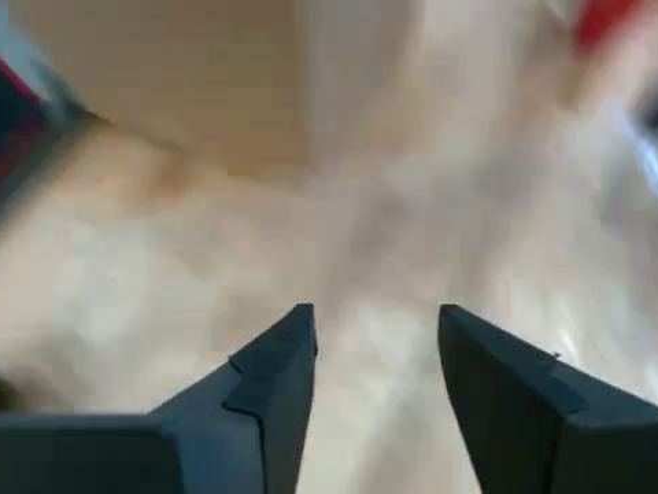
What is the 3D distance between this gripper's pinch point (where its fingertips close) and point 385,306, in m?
0.25

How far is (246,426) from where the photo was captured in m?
0.05

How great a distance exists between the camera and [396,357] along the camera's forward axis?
13.36 inches

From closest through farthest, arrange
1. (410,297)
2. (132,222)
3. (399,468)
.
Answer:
1. (399,468)
2. (410,297)
3. (132,222)

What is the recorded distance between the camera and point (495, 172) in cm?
39.4

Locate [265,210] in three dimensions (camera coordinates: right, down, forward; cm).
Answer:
(-5.7, -3.2, 40.2)

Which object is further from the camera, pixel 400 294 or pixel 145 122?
pixel 145 122

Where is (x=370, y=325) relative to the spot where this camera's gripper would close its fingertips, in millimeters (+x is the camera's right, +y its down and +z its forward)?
(20, 42, 242)

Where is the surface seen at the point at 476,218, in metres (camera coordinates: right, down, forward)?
(0.127, -0.024, 0.378)

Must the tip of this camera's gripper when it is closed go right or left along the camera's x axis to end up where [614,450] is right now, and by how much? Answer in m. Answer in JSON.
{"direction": "right", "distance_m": 0.019}

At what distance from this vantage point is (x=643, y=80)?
417 mm

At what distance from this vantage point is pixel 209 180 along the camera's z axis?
42.1cm

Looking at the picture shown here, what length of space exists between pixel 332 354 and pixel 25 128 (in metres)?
0.38

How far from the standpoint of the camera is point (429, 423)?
0.32m

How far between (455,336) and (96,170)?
1.442 feet

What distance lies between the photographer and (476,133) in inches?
16.22

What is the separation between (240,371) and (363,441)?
28.0cm

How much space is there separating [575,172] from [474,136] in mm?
93

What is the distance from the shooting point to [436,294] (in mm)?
356

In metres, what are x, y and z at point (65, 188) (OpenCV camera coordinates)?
(-0.255, -0.056, 0.434)

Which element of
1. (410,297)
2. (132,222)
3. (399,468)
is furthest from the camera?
(132,222)

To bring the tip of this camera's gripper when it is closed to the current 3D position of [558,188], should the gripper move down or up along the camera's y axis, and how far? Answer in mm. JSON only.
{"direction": "up", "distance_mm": 71}

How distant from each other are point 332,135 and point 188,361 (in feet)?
0.75

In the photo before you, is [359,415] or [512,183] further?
[512,183]

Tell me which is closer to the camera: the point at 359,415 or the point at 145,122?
the point at 359,415

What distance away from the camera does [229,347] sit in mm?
356

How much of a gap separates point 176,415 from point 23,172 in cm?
49.0
